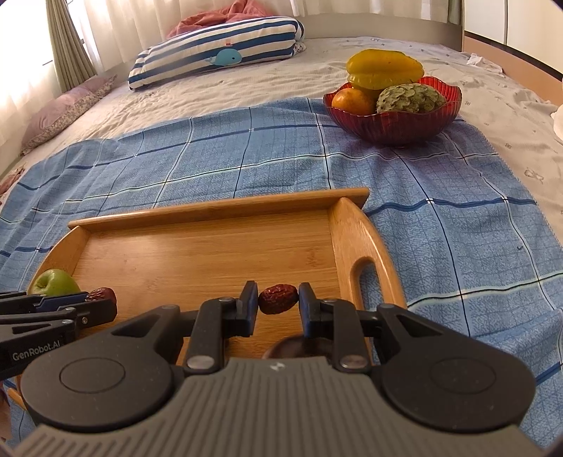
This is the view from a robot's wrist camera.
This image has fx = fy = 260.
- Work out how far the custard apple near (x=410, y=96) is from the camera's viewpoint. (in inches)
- approx. 10.6 inches
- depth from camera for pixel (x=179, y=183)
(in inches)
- approx. 13.0 inches
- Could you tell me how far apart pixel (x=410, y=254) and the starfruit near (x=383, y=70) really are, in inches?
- approx. 10.6 inches
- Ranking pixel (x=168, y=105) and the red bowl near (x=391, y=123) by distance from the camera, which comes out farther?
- pixel (x=168, y=105)
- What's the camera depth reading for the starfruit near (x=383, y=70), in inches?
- approx. 12.1 inches
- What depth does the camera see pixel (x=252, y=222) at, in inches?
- approx. 10.0 inches
